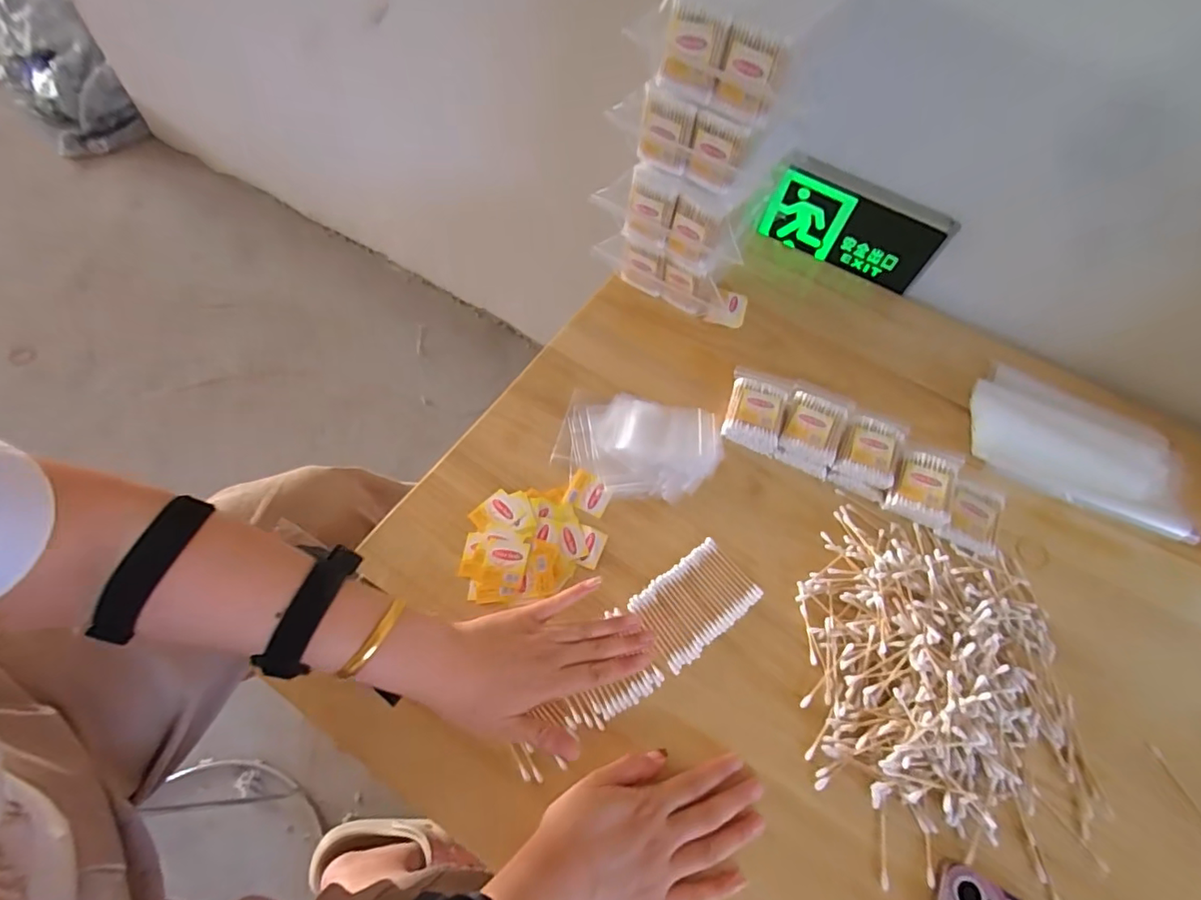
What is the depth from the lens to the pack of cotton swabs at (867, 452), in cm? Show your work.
Opposite edges: (887, 420), (855, 494)
Real size across the view ≈ 8.5 cm
Apparent size = sqrt((887 - 855)^2 + (494 - 420)^2) = 81 px
Focal length ≈ 540 px
Depth = focal length * real size / apparent size = 540 * 8.5 / 81 = 56.7 cm
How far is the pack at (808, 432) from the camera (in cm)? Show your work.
Opposite edges: (826, 392), (799, 469)
Real size across the view ≈ 8.8 cm
Apparent size = sqrt((826 - 799)^2 + (469 - 392)^2) = 82 px
Depth = focal length * real size / apparent size = 540 * 8.8 / 82 = 58.0 cm
